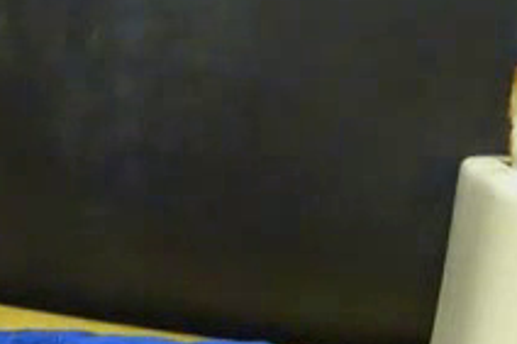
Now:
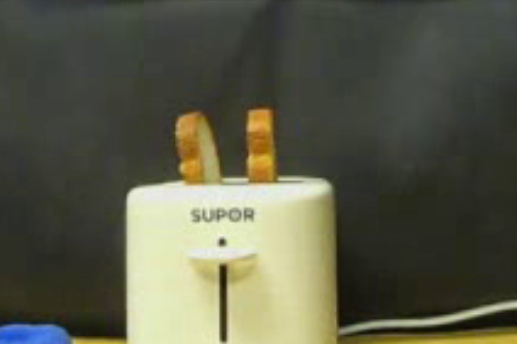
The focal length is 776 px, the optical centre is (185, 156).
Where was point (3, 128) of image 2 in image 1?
[220, 57]
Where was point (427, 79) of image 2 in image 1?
out of view
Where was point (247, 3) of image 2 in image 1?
out of view
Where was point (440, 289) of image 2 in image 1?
out of view
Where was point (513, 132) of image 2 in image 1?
out of view
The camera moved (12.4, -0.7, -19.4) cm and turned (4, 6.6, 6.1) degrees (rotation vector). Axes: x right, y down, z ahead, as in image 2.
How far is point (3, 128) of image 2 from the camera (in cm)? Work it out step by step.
Same point in image 1: (220, 57)
Lens distortion: too large to triangulate
Estimated depth ≈ 68.6 cm
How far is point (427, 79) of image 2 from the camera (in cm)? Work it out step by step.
Same point in image 1: out of view, so can't triangulate
Estimated depth ≈ 63.9 cm
